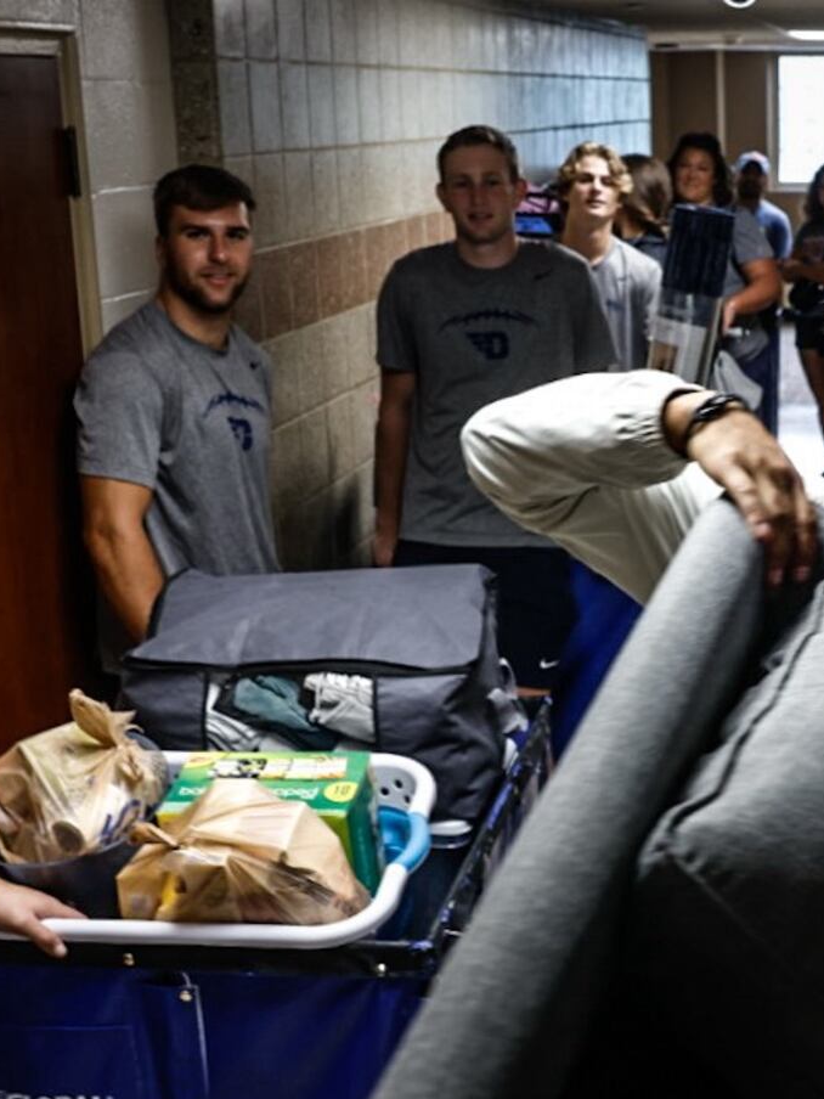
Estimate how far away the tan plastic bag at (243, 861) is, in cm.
216.4
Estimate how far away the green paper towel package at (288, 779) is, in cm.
228.9
